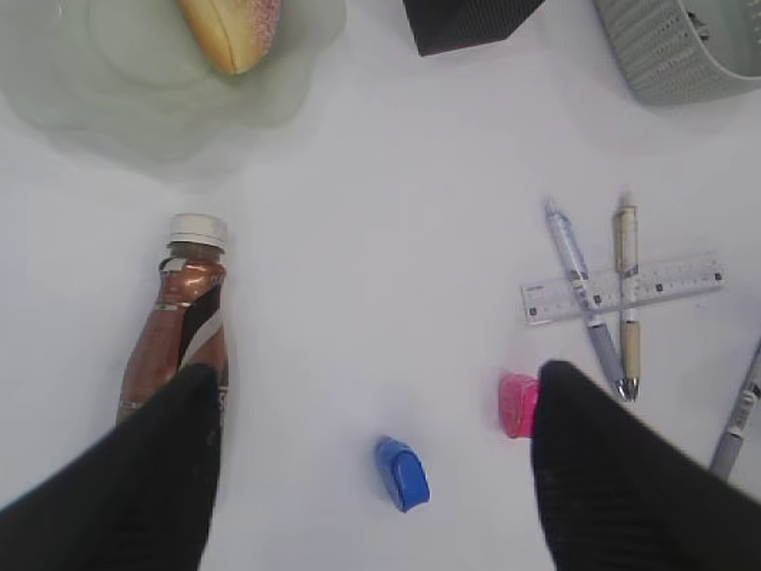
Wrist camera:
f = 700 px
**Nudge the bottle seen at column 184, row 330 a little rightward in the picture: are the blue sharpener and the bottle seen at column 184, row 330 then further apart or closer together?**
closer together

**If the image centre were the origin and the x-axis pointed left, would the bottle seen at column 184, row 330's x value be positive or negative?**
positive

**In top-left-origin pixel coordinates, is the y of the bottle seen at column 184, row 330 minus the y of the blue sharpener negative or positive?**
negative

